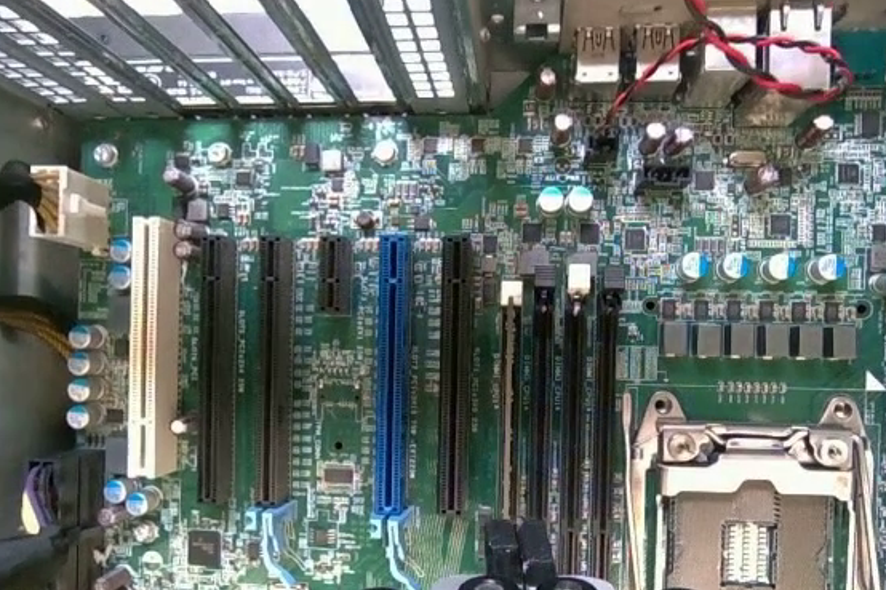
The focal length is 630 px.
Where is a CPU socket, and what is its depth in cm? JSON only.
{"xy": [749, 530], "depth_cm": 19.9}
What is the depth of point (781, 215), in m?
0.200
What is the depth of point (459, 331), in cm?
20.0
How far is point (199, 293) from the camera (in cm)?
21.6
